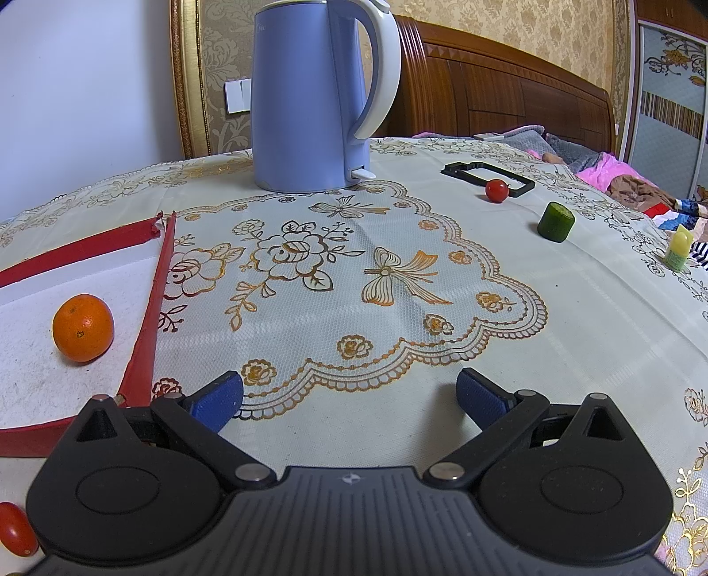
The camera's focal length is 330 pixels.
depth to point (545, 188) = 41.3 centimetres.
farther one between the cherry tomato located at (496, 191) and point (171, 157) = Point (171, 157).
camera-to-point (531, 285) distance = 22.3 centimetres.
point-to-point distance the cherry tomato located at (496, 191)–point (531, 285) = 16.6 centimetres.
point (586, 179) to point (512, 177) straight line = 91.4 centimetres.
